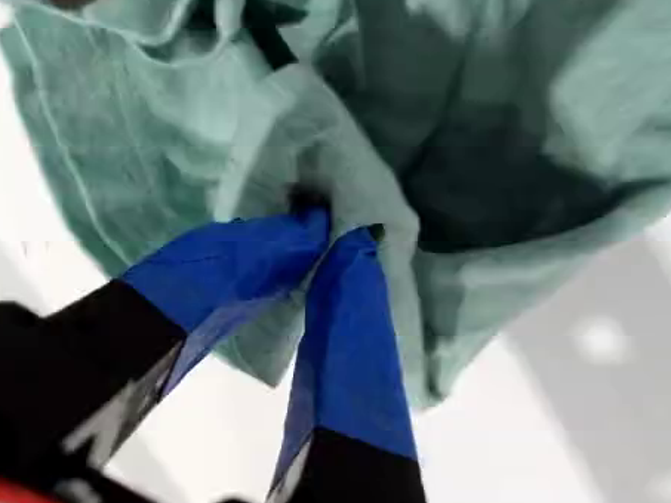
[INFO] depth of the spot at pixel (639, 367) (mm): 240
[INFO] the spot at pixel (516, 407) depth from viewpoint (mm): 270
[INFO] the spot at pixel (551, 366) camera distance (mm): 258
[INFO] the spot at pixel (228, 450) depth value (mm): 372
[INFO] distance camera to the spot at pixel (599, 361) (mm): 247
